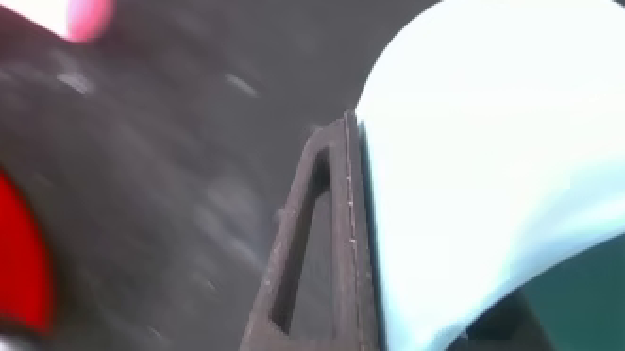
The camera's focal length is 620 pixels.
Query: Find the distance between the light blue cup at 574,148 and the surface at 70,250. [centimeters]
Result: 23.8
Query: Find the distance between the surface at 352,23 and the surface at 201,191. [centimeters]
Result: 9.0
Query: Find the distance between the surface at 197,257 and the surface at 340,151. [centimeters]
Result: 16.2
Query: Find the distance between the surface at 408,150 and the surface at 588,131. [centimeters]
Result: 3.0
